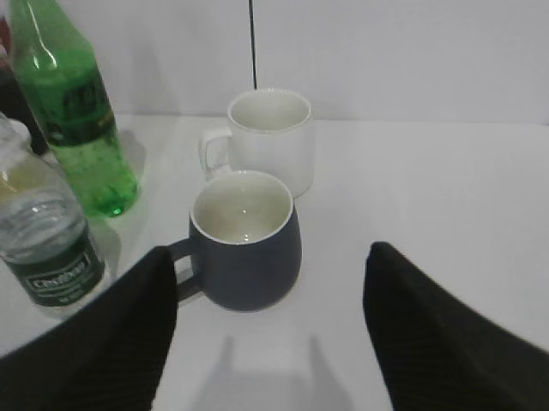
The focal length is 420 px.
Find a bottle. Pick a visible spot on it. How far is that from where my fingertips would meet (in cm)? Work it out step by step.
Where the fingertips would meet: pixel (272, 278), depth ≈ 12.1 cm
Bottle: pixel (54, 66), depth ≈ 30.9 cm
Ahead = object depth - fingertip depth = 30.9 - 12.1 = 18.8 cm
Right of the fingertips ≈ -16.0 cm
Down from the fingertips ≈ -11.6 cm
Distance = sqrt(ahead^2 + right^2 + down^2) = sqrt(18.8^2 + (-16.0)^2 + (-11.6)^2) = 27.3 cm
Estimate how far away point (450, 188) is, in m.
0.419
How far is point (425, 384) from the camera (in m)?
0.080
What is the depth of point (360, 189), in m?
0.425
